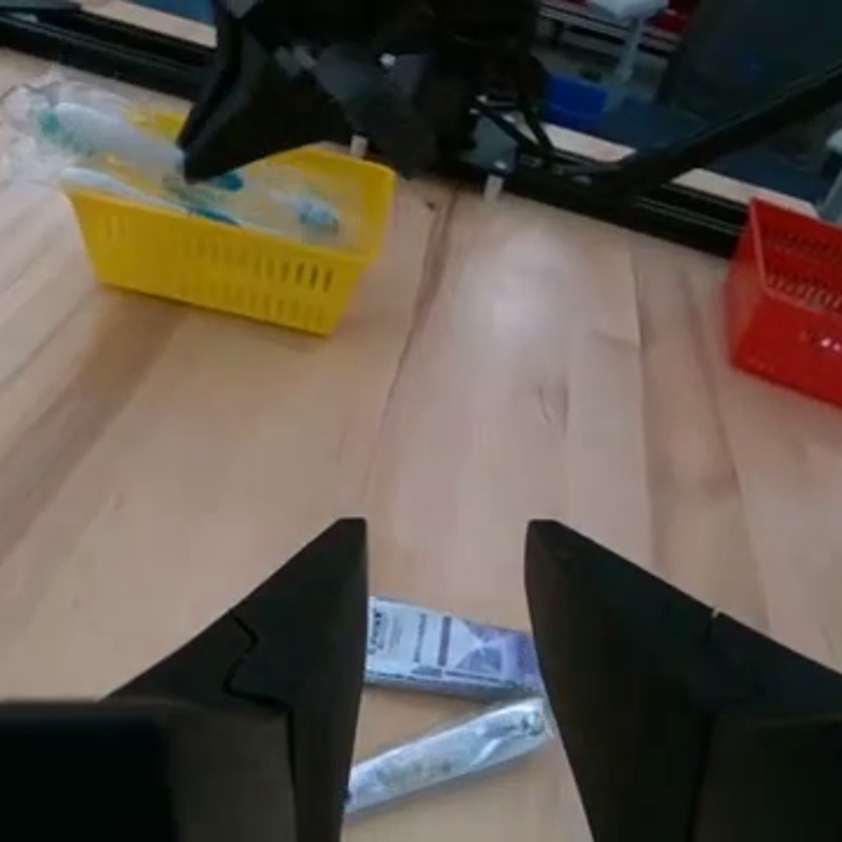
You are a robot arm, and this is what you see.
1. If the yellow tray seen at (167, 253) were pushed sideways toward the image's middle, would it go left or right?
right
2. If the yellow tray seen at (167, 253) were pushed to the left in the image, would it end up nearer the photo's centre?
no
